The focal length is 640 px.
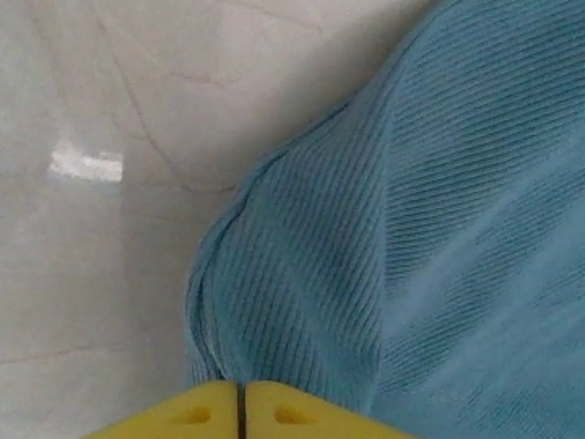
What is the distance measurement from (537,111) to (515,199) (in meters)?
0.024

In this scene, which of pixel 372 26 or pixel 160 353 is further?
pixel 160 353

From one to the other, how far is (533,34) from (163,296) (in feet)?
0.347

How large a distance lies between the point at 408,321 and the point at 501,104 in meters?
0.061

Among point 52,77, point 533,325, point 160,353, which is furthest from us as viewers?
point 533,325

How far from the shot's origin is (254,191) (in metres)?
0.141

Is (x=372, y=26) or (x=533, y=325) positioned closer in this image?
(x=372, y=26)

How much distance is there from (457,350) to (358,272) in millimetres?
67

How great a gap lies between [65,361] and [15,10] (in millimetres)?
92

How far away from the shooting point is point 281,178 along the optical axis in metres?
0.139

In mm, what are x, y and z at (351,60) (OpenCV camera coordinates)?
(12, -34, 134)

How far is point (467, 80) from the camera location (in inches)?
5.74

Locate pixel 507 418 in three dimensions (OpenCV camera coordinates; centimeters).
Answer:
(7.0, 6.5, 21.9)

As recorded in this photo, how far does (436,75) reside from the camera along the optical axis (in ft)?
0.470

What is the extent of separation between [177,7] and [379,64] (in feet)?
0.147

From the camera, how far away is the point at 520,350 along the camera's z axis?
0.653 ft

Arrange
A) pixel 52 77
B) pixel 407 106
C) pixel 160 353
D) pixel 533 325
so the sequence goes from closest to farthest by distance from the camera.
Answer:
pixel 52 77 < pixel 407 106 < pixel 160 353 < pixel 533 325

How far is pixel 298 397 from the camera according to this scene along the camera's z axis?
8.5 cm

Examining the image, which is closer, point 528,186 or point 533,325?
point 528,186

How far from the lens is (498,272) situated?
0.573ft

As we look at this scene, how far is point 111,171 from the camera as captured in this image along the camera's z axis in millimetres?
135

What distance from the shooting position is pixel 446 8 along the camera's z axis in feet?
0.428

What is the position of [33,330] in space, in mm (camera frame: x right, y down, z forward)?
(-64, 28, 155)
